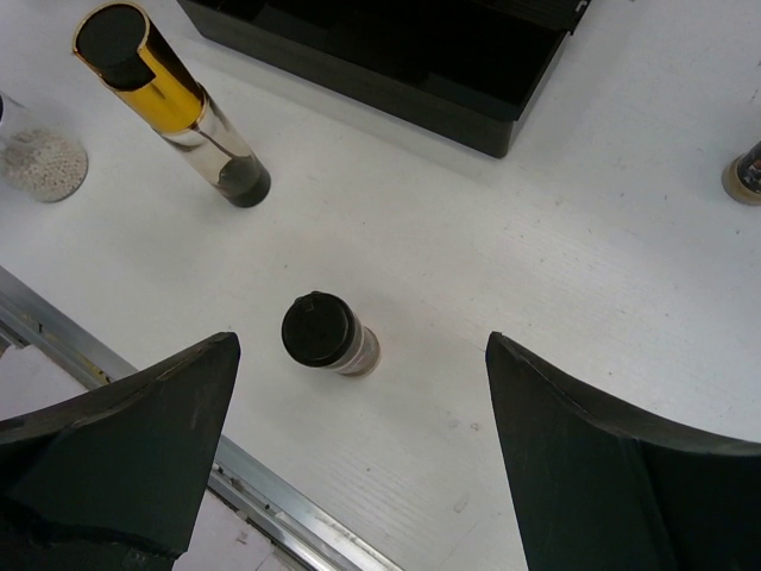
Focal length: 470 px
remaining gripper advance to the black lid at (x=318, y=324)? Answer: roughly 2.5 inches
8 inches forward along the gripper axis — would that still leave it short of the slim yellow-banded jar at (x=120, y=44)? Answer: no
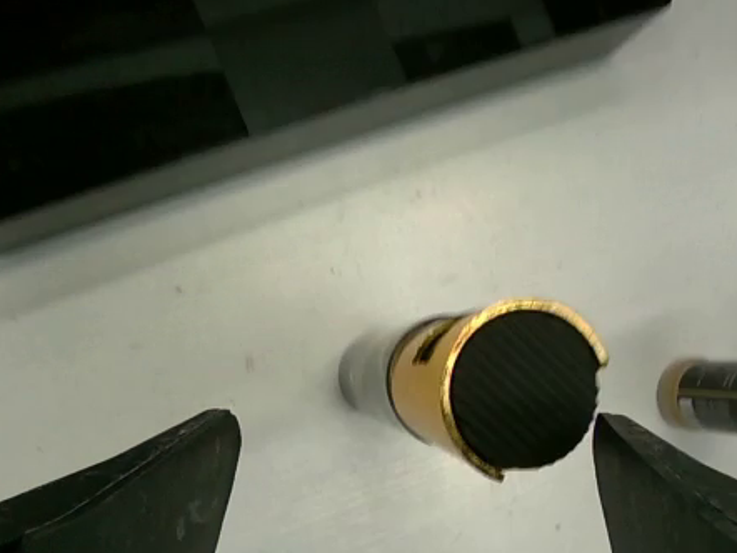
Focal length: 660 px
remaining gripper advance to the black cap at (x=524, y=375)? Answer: roughly 0.4 inches
